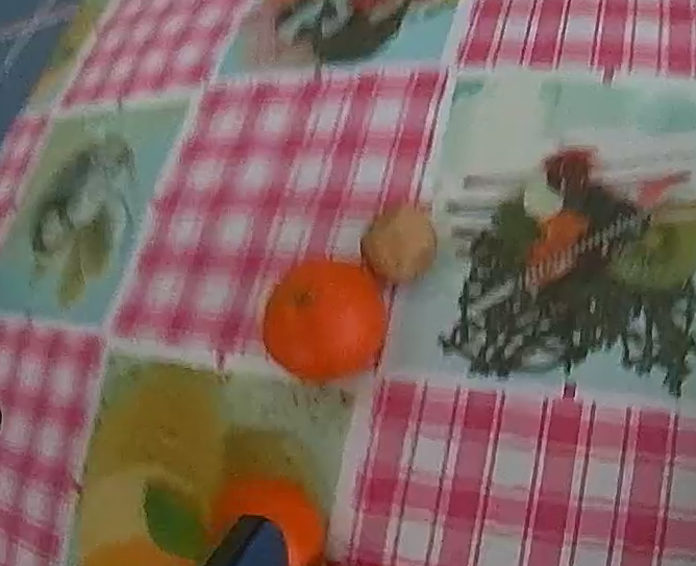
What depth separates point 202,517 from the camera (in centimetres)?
21.0

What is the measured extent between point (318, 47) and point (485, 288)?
0.483 feet

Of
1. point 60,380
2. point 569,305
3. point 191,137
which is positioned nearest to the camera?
point 569,305

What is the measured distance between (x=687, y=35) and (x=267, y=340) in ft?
0.631

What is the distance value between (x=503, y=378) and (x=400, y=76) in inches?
5.30

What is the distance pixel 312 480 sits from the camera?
0.200m

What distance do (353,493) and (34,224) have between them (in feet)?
0.768

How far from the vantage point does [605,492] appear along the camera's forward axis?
0.164 metres

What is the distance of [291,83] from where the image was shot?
27.8 cm

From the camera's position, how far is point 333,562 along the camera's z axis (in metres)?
0.186

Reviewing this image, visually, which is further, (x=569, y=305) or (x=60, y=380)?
(x=60, y=380)

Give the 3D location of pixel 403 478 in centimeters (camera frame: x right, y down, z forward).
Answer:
(1.6, 6.0, 18.9)

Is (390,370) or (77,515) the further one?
(77,515)

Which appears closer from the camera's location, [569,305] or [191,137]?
[569,305]

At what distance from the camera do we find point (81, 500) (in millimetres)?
233

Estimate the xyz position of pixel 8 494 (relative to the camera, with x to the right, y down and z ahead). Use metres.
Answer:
(-0.161, 0.087, 0.252)

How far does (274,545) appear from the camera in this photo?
0.108m

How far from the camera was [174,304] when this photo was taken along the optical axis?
0.252 metres

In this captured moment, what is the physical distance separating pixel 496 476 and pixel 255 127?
0.589 ft

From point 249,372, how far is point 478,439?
8.6 cm

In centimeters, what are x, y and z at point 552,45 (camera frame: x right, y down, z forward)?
(7.6, -9.6, 23.3)

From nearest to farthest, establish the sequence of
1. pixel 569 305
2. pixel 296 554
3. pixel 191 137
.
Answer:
pixel 296 554
pixel 569 305
pixel 191 137

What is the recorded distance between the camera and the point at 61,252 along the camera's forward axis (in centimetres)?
29.7
